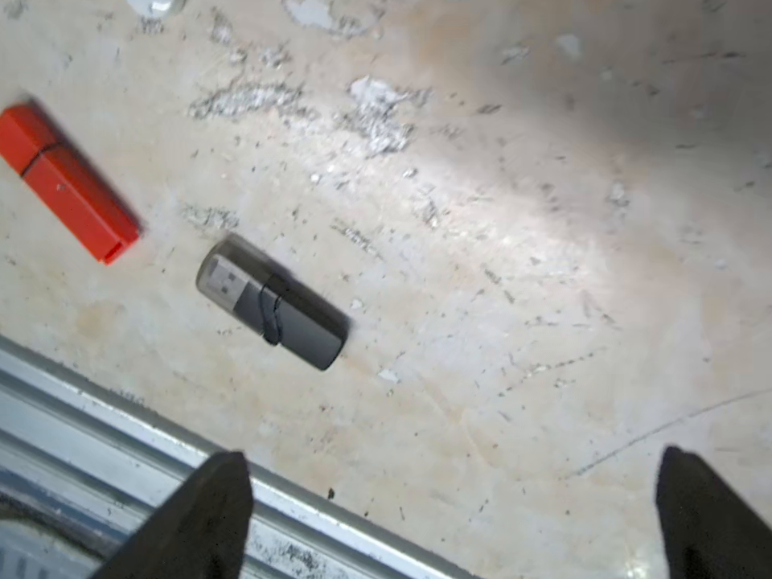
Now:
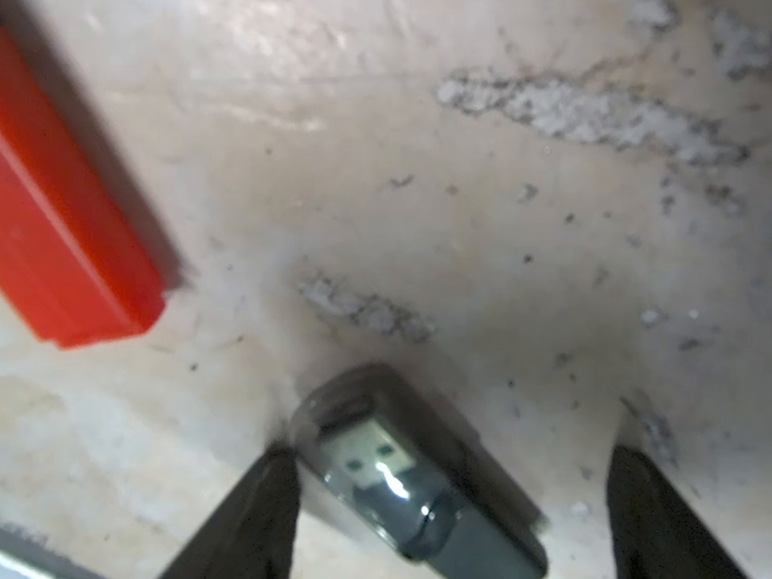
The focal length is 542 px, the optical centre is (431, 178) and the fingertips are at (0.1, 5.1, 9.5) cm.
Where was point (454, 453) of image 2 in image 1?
[267, 275]
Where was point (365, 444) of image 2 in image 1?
[223, 274]
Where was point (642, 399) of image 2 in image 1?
[339, 222]
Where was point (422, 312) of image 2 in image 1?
[230, 209]
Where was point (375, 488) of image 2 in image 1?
[239, 302]
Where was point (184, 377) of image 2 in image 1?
[162, 277]
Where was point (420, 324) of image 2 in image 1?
[232, 216]
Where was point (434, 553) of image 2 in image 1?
[280, 335]
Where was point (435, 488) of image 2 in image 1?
[258, 291]
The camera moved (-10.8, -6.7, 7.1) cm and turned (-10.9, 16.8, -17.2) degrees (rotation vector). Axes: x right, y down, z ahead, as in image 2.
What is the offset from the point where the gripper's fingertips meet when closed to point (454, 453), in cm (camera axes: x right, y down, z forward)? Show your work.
Match in image 1: (267, 275)
Lens distortion: small
Corrected for the turn = (267, 275) rotated by (10.9, -16.8, 17.2) degrees = (65, 92)
Disparity in x = 65 − 454 = -389 px
Pixels from centre = 65 − 431 = -366 px
Depth = (focal length × move right − pixels from centre × move ahead) / disparity = (542 × (-10.8) − (-366) × 7.1) / (-389) = (-5853.6 − (-2598.6)) / (-389) = -3255 / (-389) = 8.4 cm
Right of the camera ≈ 0.4 cm
Down from the camera ≈ 4.0 cm
From the fingertips = (right, down, depth) − fingertips = (0.4, 4.0, 8.4) − (0.1, 5.1, 9.5) = (0.3, -1.1, -1.1) cm
If I closed now, would that point be between the fingertips? maybe
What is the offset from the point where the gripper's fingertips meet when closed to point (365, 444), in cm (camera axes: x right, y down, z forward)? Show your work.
Match in image 1: (223, 274)
Lens distortion: small
Corrected for the turn = (223, 274) rotated by (10.9, -16.8, 17.2) degrees = (7, 75)
Disparity in y = 75 − 444 = -369 px
Pixels from centre = 75 − 178 = -103 px
Depth = (focal length × move down − pixels from centre × move ahead) / disparity = (542 × (-6.7) − (-103) × 7.1) / (-369) = (-3631.4 − (-731.3)) / (-369) = -2900.1 / (-369) = 7.9 cm
Right of the camera ≈ -1.0 cm
Down from the camera ≈ 3.6 cm
From the fingertips = (right, down, depth) − fingertips = (-1.0, 3.6, 7.9) − (0.1, 5.1, 9.5) = (-1.1, -1.5, -1.6) cm
If I closed now, would that point be between the fingertips? no
